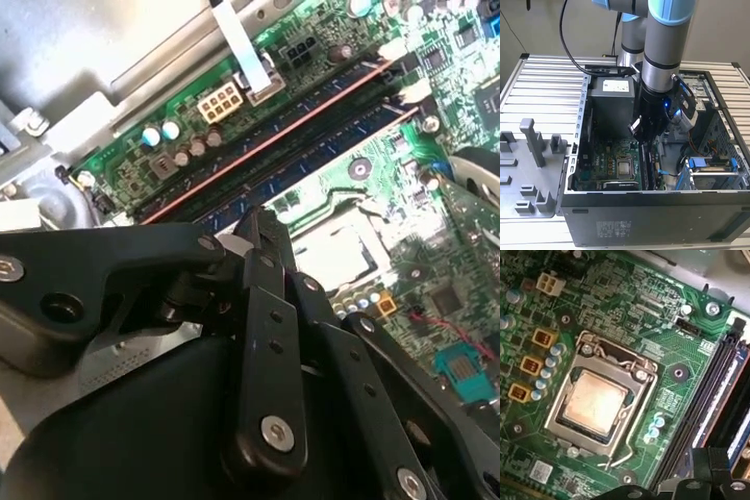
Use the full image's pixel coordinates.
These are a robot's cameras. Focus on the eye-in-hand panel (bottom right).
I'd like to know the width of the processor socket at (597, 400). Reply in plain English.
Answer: Around 5.0 centimeters, I'd say.
